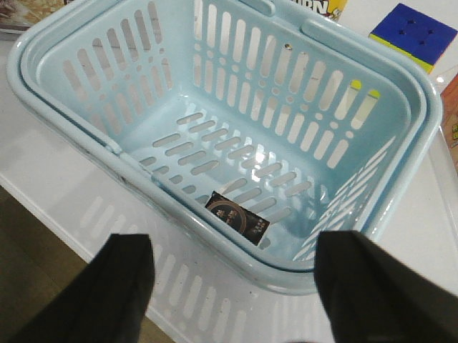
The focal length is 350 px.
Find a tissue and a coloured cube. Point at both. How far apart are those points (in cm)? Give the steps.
Tissue: at (237, 216), depth ~ 38.5 cm
Coloured cube: at (413, 32), depth ~ 46.2 cm
Difference across the image ~ 32.5 cm
Depth difference = 46.2 - 38.5 = 7.7 cm
Distance = sqrt(difference across the image**2 + depth difference**2) = sqrt(32.5**2 + 7.7**2) = 33.4 cm
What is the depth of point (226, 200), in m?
0.394
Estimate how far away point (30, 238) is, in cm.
119.6
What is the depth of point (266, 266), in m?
0.211
